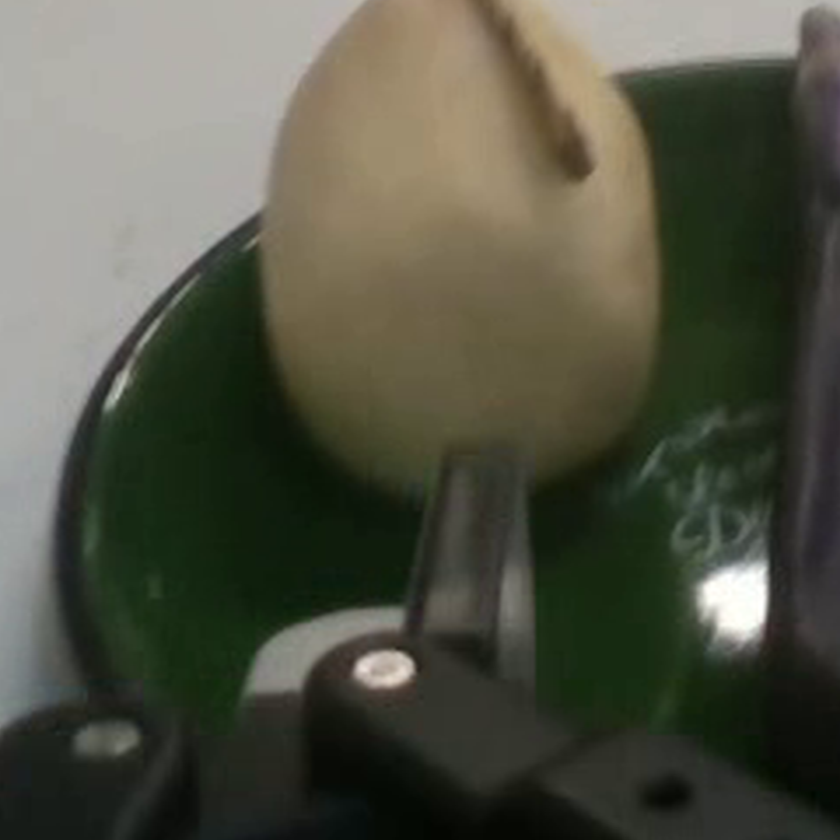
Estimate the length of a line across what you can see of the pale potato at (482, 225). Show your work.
Real span ≈ 6.4 cm
Edges: (264, 225), (656, 225)
Apparent span = 656 - 264 = 392 px
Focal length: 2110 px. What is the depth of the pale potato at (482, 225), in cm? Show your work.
Depth = focal length · real span / apparent span = 2110 · 6.4 / 392 = 34.4 cm
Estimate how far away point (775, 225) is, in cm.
42.4
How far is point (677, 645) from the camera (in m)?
0.333
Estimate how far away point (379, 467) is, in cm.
34.8
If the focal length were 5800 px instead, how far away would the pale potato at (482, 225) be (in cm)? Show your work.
Depth = focal length · real span / apparent span = 5800 · 6.4 / 392 = 94.7 cm
